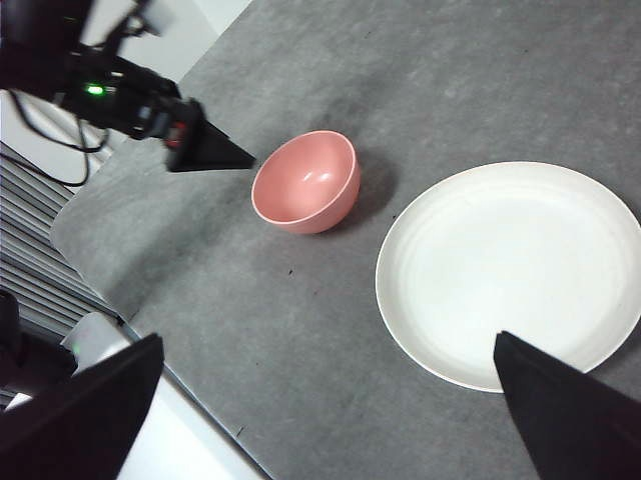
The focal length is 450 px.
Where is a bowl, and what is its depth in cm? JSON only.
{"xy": [307, 182], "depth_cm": 52.1}
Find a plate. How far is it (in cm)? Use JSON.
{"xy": [524, 249], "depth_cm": 37.1}
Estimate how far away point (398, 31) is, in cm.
61.2
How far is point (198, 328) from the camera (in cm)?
48.9
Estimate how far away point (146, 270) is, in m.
0.580
